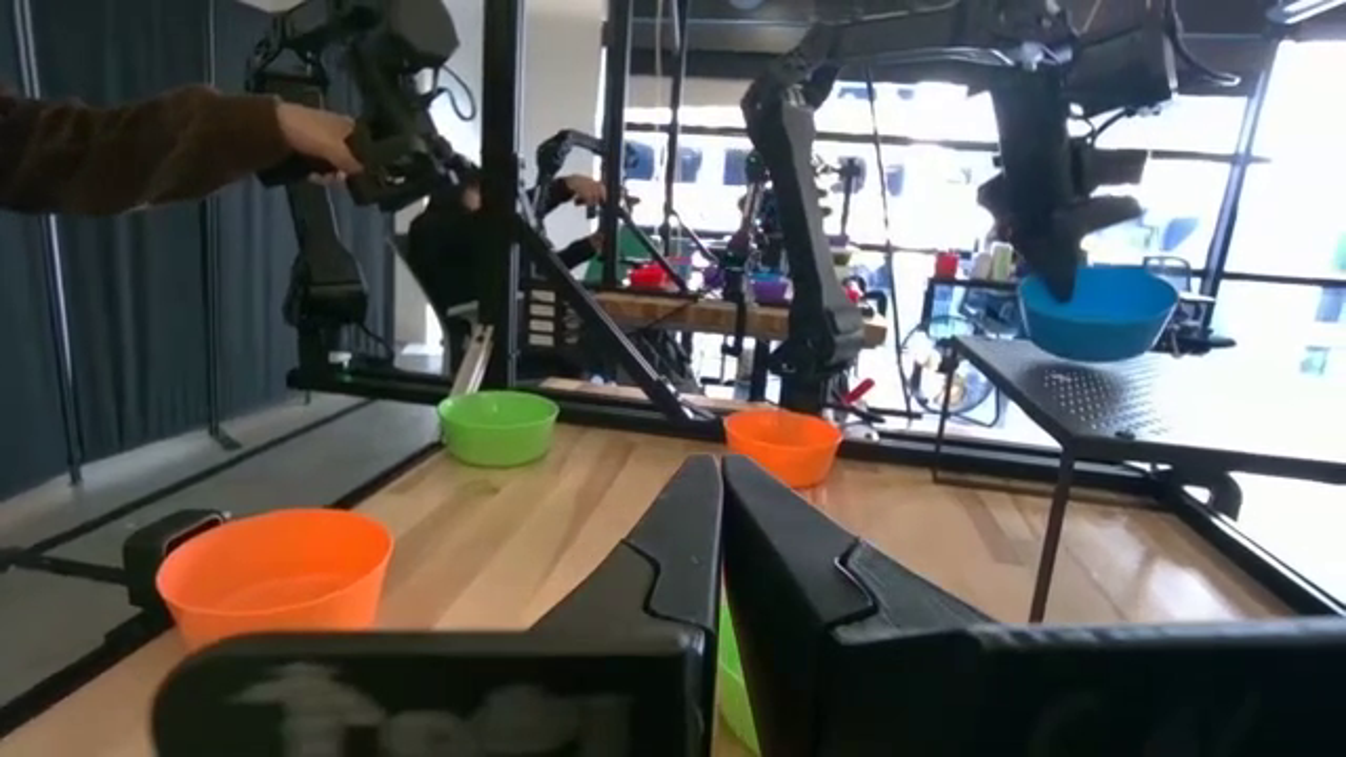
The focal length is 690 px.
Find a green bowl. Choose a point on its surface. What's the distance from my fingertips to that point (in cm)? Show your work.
Where the fingertips would meet: at (736, 490), depth ≈ 10.9 cm
Green bowl: at (497, 423), depth ≈ 71.5 cm
Forward = object depth − fingertip depth = 71.5 − 10.9 = 60.6 cm
Right of the fingertips ≈ -19.1 cm
Down from the fingertips ≈ 3.4 cm
Total distance = √(forward² + right² + down²) = √(60.6² + (-19.1)² + 3.4²) = 63.6 cm
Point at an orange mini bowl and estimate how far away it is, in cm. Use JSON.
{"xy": [806, 453], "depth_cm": 64.4}
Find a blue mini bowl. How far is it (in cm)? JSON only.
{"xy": [1100, 326], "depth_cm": 55.4}
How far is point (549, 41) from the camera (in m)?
3.56
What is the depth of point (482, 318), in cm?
79.6
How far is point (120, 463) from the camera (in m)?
2.49
